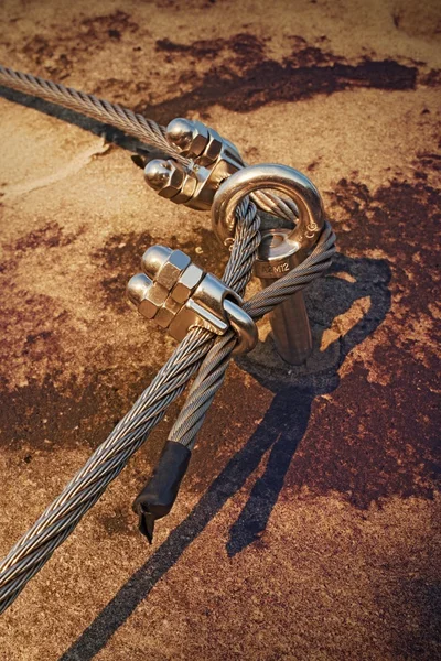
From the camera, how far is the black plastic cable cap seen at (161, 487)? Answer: 38.4 cm
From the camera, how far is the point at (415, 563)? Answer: 42.4 cm
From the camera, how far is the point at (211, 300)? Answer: 41.7 cm
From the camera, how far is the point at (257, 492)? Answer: 44.6 cm
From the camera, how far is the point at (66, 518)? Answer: 39.0 cm
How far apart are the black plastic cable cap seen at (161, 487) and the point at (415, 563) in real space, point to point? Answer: 11.2 cm
